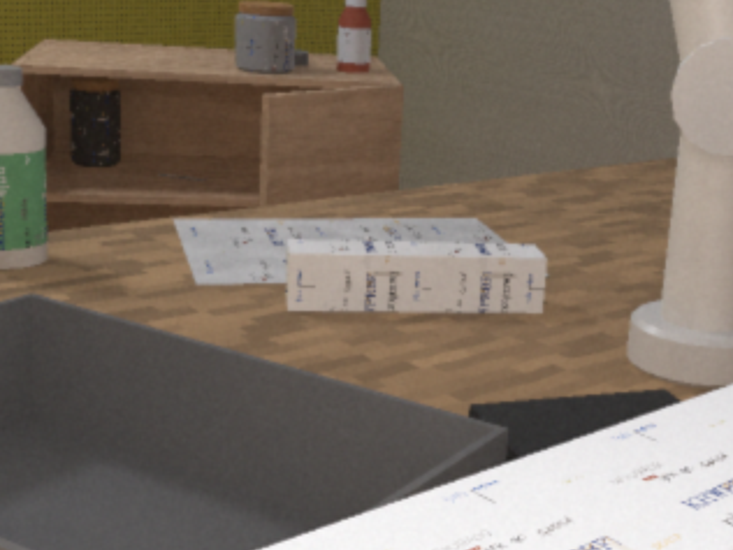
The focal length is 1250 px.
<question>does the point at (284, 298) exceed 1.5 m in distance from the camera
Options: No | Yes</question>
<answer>No</answer>
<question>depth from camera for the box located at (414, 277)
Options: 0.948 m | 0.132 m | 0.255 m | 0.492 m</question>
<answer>0.948 m</answer>
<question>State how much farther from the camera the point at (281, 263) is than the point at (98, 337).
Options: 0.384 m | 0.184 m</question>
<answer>0.384 m</answer>
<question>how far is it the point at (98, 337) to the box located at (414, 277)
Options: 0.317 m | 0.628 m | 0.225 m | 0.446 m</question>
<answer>0.317 m</answer>
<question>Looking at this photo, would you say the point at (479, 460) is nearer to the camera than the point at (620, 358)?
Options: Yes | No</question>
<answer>Yes</answer>
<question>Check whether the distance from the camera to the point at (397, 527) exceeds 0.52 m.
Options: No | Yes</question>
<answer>No</answer>
